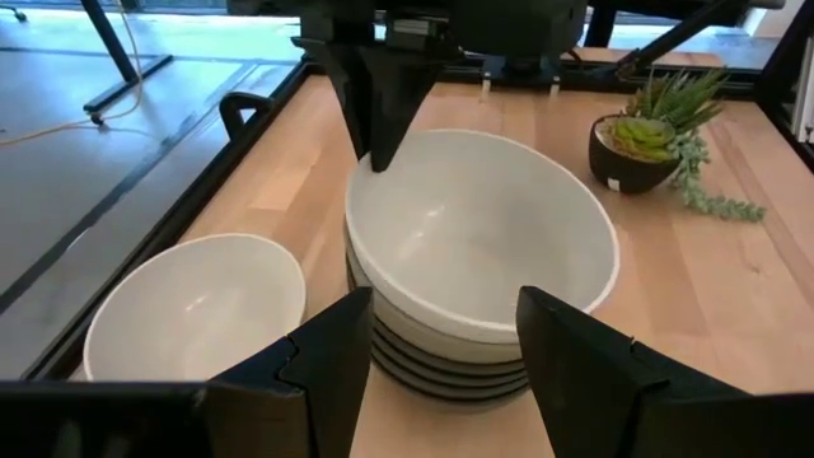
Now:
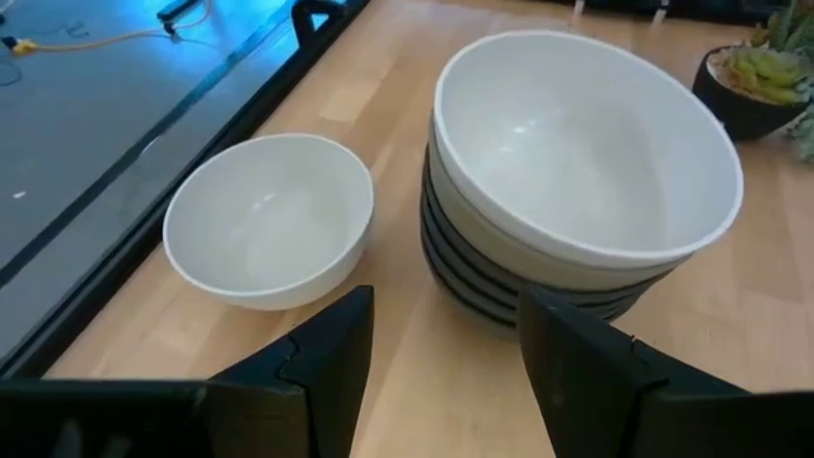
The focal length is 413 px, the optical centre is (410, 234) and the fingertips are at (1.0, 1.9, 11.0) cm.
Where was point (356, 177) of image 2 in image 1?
[287, 273]
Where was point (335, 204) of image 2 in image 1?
[269, 299]
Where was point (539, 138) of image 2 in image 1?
[450, 219]
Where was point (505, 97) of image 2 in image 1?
[418, 189]
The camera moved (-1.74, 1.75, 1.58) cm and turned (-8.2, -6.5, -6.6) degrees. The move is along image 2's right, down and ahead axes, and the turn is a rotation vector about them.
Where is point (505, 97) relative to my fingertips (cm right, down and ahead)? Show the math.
Match in image 1: (418, 189)
Lens distortion: small
With the camera's turn undone = (418, 189) rotated by (8.2, 6.5, 6.6) degrees = (475, 131)
Parallax in y = 131 - 97 = 34 px
Pixels from centre = 131 - 234 = -103 px
Depth = (focal length * move down - pixels from centre * move ahead) / parallax = (413 * 1.75 - (-103) * 1.58) / 34 = (722.75 - (-162.74)) / 34 = 885.49 / 34 = 26.0 cm
Right of the camera = (x - centre x) * depth / focal length = (505 - 410) * 26.0 / 413 = 6.0 cm
Down from the camera = (y - centre y) * depth / focal length = (97 - 234) * 26.0 / 413 = -8.6 cm
From the fingertips = (right, down, depth) - fingertips = (6.0, -8.6, 26.0) - (1.0, 1.9, 11.0) = (5.0, -10.5, 15.0) cm
If I closed now, would that point be between the fingertips? no
